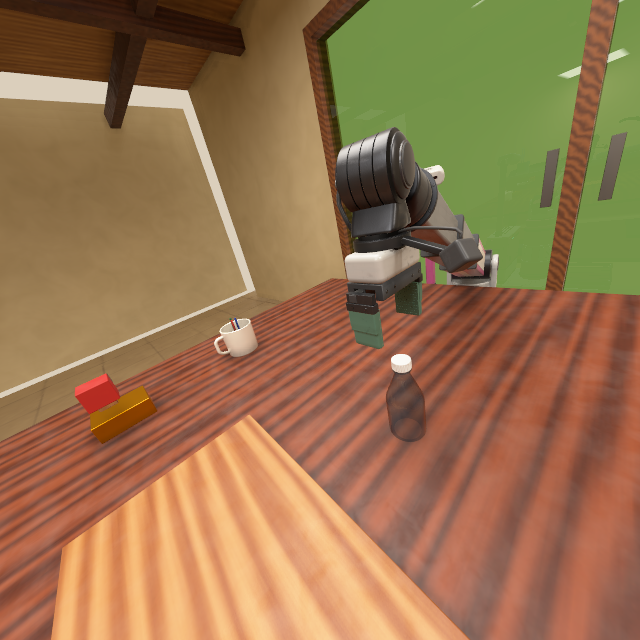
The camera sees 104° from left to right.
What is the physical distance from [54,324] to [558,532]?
521.3cm

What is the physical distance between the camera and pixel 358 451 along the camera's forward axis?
454mm

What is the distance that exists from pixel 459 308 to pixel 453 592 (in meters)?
0.749

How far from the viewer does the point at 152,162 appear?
13.148ft

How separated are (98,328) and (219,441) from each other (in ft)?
15.310

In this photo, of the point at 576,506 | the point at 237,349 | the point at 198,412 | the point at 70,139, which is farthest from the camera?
the point at 70,139

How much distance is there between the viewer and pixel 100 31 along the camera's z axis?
2312 millimetres

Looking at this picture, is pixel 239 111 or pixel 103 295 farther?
pixel 103 295

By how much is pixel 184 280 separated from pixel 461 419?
5058 millimetres

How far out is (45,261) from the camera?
11.130ft

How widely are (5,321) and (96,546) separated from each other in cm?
472.2

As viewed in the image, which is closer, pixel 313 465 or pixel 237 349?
pixel 313 465

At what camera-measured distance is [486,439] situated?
1.386 ft

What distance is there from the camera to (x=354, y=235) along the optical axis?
29.6cm

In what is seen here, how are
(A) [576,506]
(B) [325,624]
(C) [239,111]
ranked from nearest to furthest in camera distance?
(B) [325,624]
(A) [576,506]
(C) [239,111]

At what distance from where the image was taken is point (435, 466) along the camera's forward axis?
401mm

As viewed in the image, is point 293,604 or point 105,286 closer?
point 293,604

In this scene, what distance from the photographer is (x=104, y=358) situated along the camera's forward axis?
142.53 inches

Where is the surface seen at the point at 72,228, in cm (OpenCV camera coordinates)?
(-350.0, -129.4, 351.7)

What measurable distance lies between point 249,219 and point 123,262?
2133 mm

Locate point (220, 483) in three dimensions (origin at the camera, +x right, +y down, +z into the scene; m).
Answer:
(-0.175, 0.288, 0.438)

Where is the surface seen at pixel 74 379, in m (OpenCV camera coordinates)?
(-3.139, 0.761, 3.179)

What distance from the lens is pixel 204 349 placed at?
100.3cm
